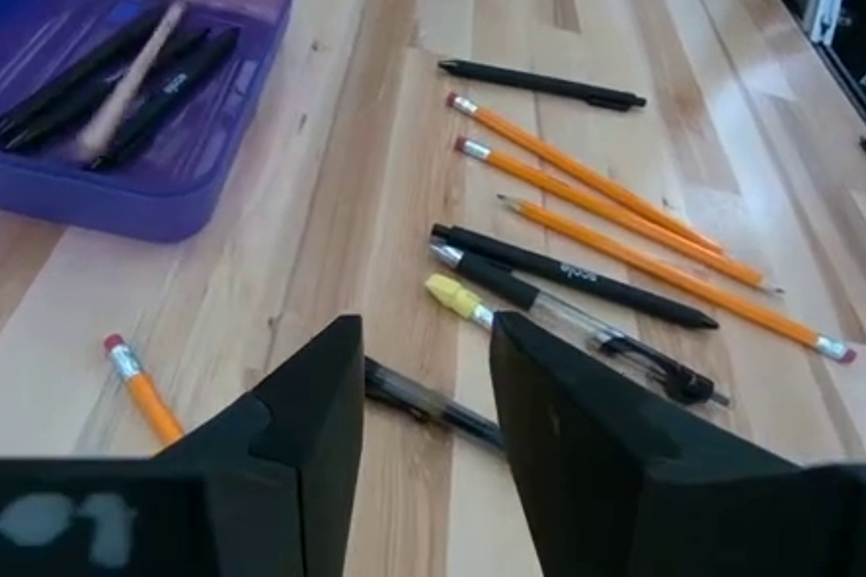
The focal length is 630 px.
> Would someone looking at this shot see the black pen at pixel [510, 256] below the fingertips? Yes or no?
No.
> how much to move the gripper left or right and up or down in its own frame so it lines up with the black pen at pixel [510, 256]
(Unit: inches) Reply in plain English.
The in-plane displacement from the gripper axis to the black pen at pixel [510, 256] amounts to 2.1 in right and 2.3 in down.
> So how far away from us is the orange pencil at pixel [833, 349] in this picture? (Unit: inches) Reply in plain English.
It's roughly 12.1 in from the lens.
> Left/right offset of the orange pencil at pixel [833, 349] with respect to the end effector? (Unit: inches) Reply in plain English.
8.4 in right to line up with the orange pencil at pixel [833, 349].
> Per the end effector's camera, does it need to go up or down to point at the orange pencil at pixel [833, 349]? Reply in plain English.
Looks like down.
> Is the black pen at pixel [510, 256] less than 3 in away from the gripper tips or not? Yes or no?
No
